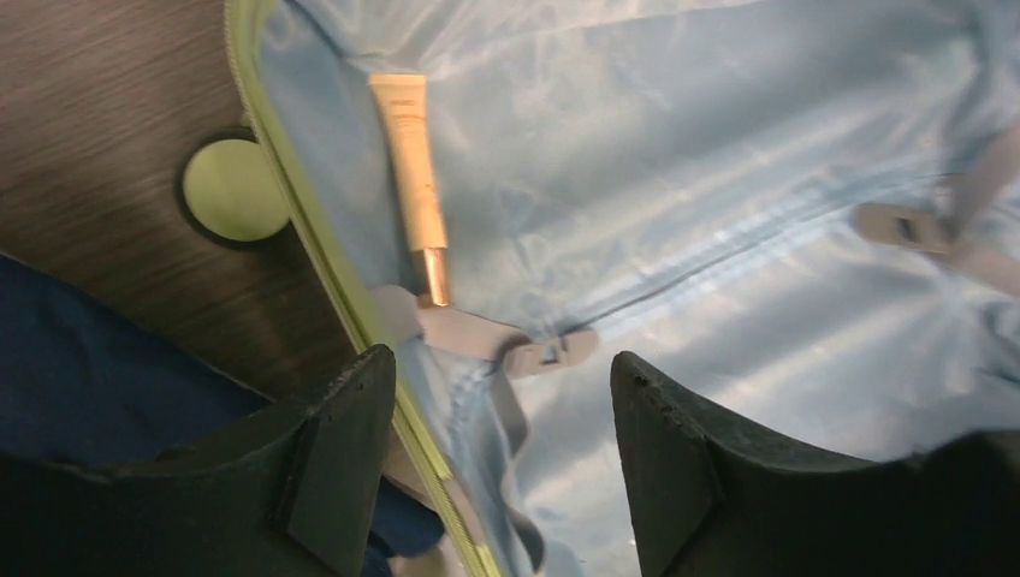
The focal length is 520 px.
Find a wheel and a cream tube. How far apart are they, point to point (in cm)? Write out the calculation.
Wheel: at (231, 204), depth: about 23.0 cm
Cream tube: at (398, 89), depth: about 26.9 cm
Offset across the image: about 9.4 cm
Depth offset = 26.9 - 23.0 = 3.9 cm
Distance = sqrt(offset across the image^2 + depth offset^2) = sqrt(9.4^2 + 3.9^2) = 10.2 cm
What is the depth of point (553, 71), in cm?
28.8
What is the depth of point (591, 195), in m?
0.29
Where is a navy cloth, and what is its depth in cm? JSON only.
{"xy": [111, 397], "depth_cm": 16.1}
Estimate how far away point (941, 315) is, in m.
0.34
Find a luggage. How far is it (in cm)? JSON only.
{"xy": [728, 185], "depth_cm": 30.7}
